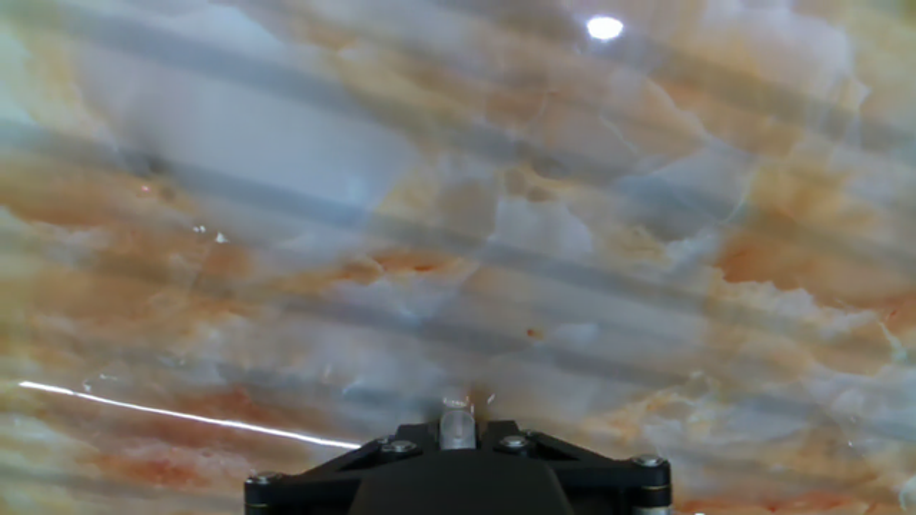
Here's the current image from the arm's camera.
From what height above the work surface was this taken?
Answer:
approx. 19.8 cm
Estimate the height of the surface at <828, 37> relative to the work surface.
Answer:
approx. 0.0 cm
